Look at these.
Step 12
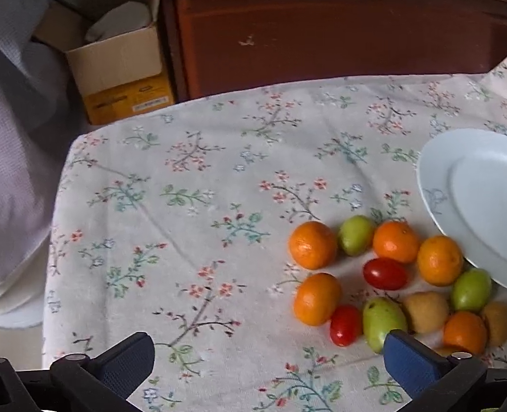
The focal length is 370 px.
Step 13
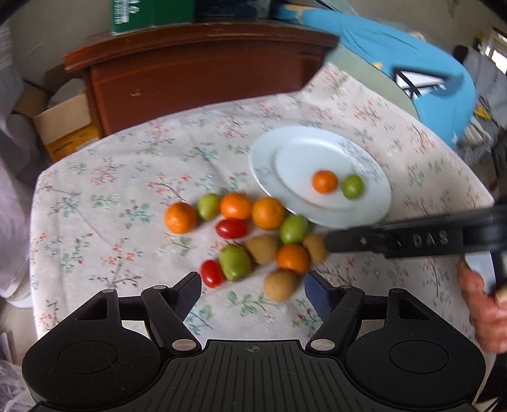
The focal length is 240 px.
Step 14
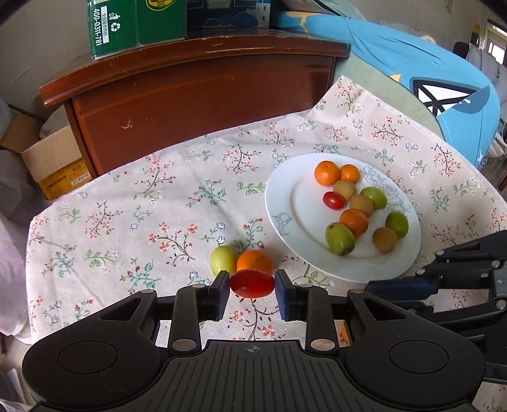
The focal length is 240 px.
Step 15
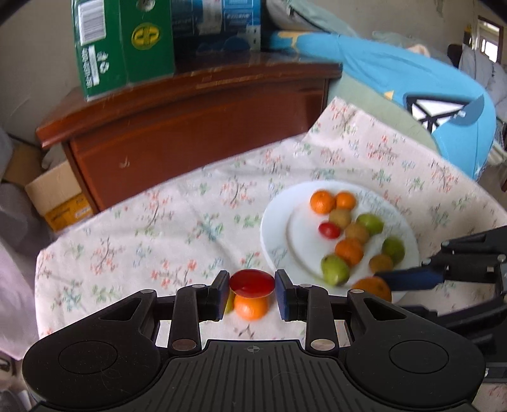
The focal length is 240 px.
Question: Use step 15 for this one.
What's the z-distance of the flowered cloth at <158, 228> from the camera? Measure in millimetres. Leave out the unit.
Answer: 287

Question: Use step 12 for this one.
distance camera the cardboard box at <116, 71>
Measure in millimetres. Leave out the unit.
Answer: 450

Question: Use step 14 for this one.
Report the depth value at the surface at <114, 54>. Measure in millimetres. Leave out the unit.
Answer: 178

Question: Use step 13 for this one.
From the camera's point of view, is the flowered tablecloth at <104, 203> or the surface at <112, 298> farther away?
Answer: flowered tablecloth at <104, 203>

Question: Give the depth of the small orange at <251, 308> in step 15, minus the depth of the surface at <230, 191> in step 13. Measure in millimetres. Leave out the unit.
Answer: -77

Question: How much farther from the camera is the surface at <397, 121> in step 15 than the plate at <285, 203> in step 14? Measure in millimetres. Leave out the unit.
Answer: 52

